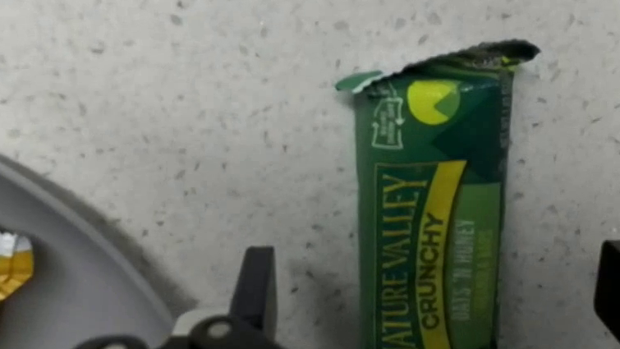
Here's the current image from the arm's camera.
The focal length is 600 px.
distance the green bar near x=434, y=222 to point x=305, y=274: 4.8 centimetres.
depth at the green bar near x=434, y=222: 16.7 centimetres.
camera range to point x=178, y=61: 17.3 centimetres.
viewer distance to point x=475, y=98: 16.0 centimetres.
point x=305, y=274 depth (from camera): 19.3 centimetres.
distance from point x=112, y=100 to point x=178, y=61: 2.2 centimetres.
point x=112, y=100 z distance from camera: 17.5 centimetres.
